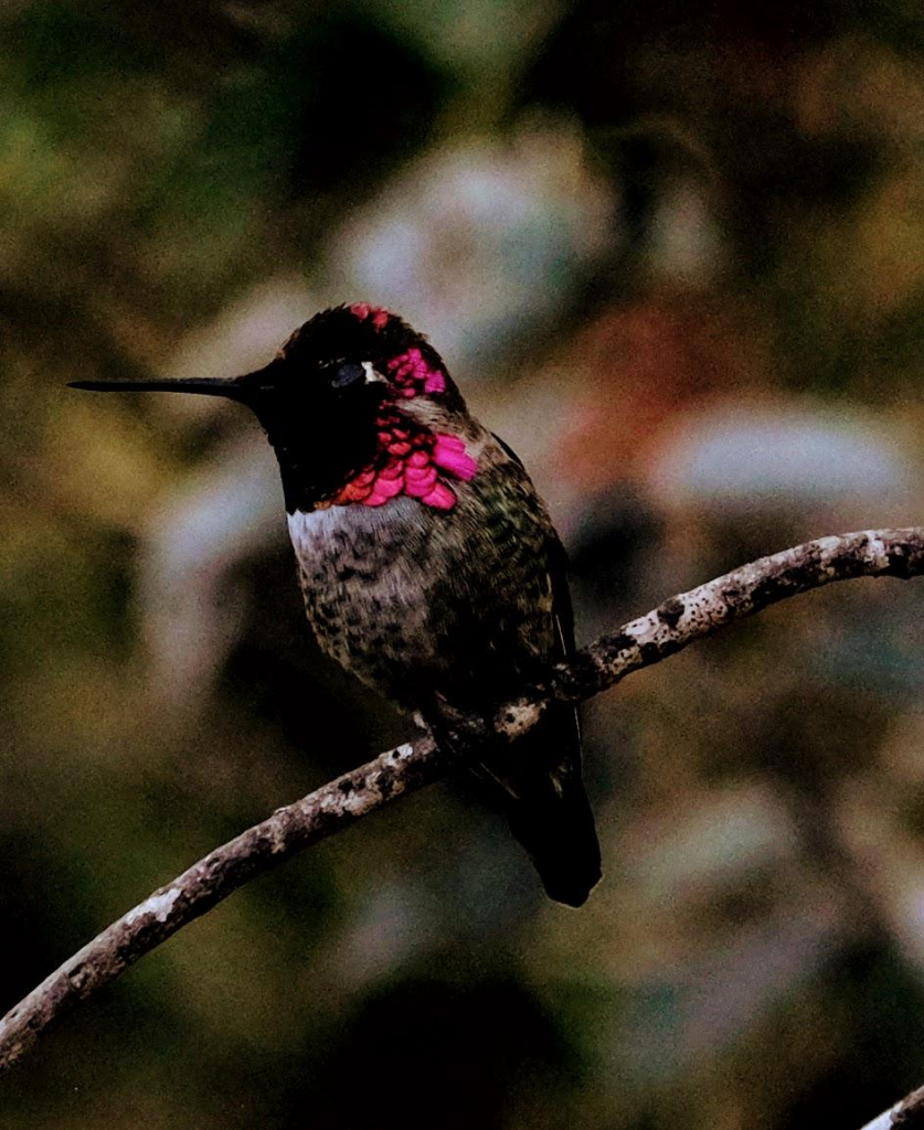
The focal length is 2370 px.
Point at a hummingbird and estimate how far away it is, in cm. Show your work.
Pixel: (425, 556)
Endpoints: (304, 326), (597, 877)
Size in pixels = √((597 - 304)² + (877 - 326)²) = 624 px
True size ≈ 6.7 cm
Depth = focal length · true size / size in pixels = 2370 · 6.7 / 624 = 25.4 cm
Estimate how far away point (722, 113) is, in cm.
27.9
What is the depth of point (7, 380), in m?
0.288
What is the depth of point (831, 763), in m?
0.265
